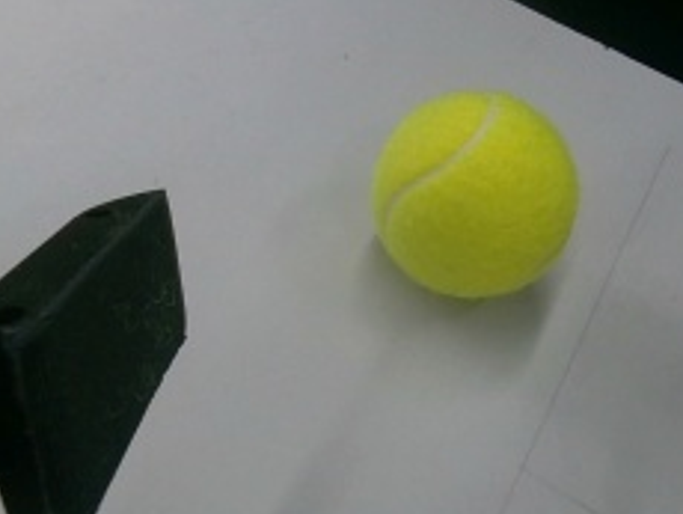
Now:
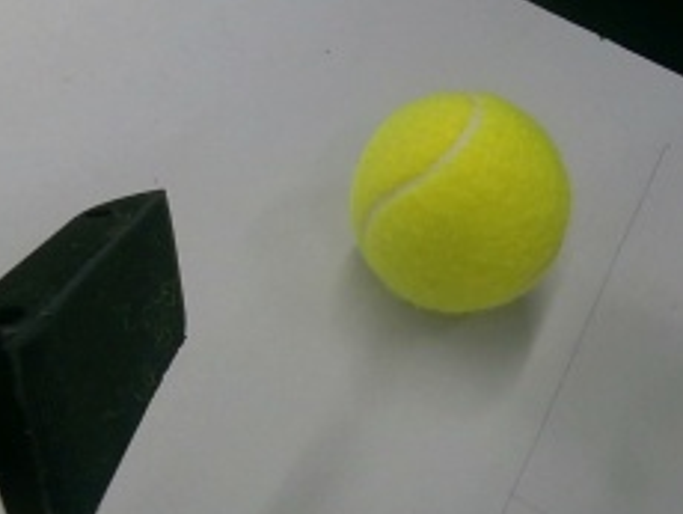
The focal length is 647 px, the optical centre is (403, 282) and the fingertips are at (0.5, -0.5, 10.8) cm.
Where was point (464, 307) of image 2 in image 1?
[478, 292]
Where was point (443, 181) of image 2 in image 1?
[461, 171]
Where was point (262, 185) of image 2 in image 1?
[284, 180]
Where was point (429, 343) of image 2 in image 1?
[444, 327]
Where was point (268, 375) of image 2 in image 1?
[289, 358]
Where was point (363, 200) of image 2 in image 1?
[385, 190]
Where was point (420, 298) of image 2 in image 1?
[436, 283]
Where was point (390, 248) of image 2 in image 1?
[410, 234]
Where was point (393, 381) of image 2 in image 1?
[409, 364]
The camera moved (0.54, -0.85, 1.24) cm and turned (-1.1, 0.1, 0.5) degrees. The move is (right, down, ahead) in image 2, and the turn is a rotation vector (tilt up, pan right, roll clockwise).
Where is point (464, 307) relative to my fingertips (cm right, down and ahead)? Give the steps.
In image 1: (478, 292)
Lens distortion: small
Without the rotation = (478, 292) rotated by (1.1, -0.1, -0.5) degrees = (477, 279)
Disparity in y = 279 − 307 = -28 px
Pixels from centre = 279 − 282 = -3 px
Depth = (focal length × move down − pixels from centre × move ahead) / disparity = (647 × (-0.85) − (-3) × 1.24) / (-28) = (-549.95 − (-3.72)) / (-28) = -546.23 / (-28) = 19.5 cm
Right of the camera = (x − centre x) × depth / focal length = (464 − 403) × 19.5 / 647 = 1.8 cm
Down from the camera = (y − centre y) × depth / focal length = (307 − 282) × 19.5 / 647 = 0.8 cm
Offset = (right, down, depth) − fingertips = (1.8, 0.8, 19.5) − (0.5, -0.5, 10.8) = (1.3, 1.3, 8.7) cm
Is that point where the fingertips would close? no
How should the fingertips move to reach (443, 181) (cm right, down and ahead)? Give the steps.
In image 1: (461, 171)
Lens distortion: small
Without the rotation = (461, 171) rotated by (1.1, -0.1, -0.5) degrees = (459, 158)
Disparity in y = 158 − 181 = -23 px
Pixels from centre = 158 − 282 = -124 px
Depth = (focal length × move down − pixels from centre × move ahead) / disparity = (647 × (-0.85) − (-124) × 1.24) / (-23) = (-549.95 − (-153.76)) / (-23) = -396.19 / (-23) = 17.2 cm
Right of the camera = (x − centre x) × depth / focal length = (443 − 403) × 17.2 / 647 = 1.1 cm
Down from the camera = (y − centre y) × depth / focal length = (181 − 282) × 17.2 / 647 = -2.7 cm
Offset = (right, down, depth) − fingertips = (1.1, -2.7, 17.2) − (0.5, -0.5, 10.8) = (0.6, -2.2, 6.4) cm
Is that point where the fingertips would close? no
